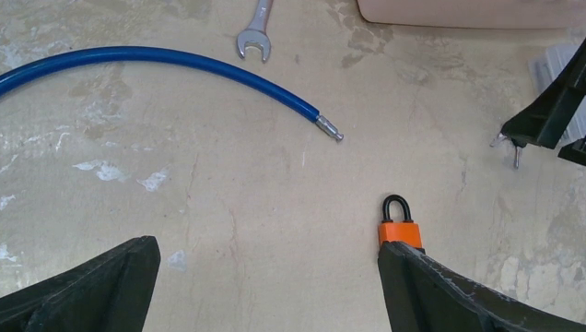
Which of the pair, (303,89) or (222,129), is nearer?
(222,129)

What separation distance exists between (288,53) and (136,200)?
0.212 metres

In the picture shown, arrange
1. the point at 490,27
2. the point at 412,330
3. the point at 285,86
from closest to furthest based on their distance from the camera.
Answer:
1. the point at 412,330
2. the point at 285,86
3. the point at 490,27

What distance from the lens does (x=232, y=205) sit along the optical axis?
0.352m

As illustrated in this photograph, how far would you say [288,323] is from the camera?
344 millimetres

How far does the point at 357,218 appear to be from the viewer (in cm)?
39.7

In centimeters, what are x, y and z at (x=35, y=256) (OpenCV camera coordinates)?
(-19.1, 6.7, 28.7)

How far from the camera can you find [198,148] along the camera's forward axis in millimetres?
354

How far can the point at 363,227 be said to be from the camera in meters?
0.397

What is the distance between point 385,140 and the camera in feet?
1.425

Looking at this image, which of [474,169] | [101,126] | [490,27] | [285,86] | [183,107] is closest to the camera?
[101,126]

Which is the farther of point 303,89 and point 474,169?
point 474,169

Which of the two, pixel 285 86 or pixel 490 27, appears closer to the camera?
pixel 285 86

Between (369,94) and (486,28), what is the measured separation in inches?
8.71

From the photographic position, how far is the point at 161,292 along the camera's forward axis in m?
0.312

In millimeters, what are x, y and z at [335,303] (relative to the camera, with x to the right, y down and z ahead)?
(40, 129, 366)

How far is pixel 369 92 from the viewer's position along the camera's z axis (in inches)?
17.42

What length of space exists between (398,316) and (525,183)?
1.510 ft

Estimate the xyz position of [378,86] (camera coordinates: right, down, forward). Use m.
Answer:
(0.095, -0.089, 0.449)

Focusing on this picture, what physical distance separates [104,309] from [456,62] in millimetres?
508

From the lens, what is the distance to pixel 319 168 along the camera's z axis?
0.395 meters

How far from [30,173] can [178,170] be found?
11.0 cm

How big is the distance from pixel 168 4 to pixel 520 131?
0.365 metres
